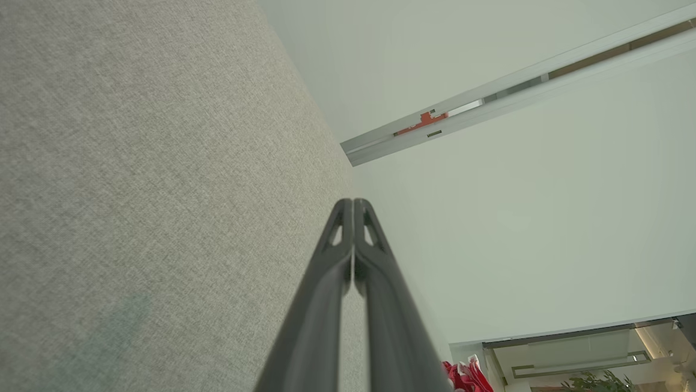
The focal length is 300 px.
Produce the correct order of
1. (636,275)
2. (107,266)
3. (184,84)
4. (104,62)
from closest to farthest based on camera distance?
(107,266) < (104,62) < (184,84) < (636,275)

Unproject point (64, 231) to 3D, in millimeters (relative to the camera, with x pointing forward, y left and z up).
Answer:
(120, 122, -15)

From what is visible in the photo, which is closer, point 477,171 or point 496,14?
point 496,14

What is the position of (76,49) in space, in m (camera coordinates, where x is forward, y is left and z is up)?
(0.142, 0.140, 0.075)

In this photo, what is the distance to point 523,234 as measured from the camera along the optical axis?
847 millimetres

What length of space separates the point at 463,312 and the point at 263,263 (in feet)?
3.542

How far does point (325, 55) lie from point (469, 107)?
351 millimetres

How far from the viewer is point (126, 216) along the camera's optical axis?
0.143m

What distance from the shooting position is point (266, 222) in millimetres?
231

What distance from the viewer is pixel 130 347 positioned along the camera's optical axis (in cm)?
13.1

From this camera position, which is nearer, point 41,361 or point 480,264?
point 41,361

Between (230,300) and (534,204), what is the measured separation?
2.734 ft

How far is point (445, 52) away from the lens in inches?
24.24

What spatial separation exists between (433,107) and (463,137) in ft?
0.353

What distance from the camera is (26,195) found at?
0.112m

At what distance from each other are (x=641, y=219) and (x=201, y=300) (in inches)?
41.64

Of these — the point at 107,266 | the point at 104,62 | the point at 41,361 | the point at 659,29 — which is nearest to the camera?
the point at 41,361

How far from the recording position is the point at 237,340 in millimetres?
181

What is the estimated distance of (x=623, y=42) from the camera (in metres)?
0.537

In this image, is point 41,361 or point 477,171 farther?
point 477,171

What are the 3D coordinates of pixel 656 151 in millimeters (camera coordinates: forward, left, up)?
(651, -716, 103)

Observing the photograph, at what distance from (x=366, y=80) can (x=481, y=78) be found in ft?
0.832

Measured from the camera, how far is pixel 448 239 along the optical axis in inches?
35.38
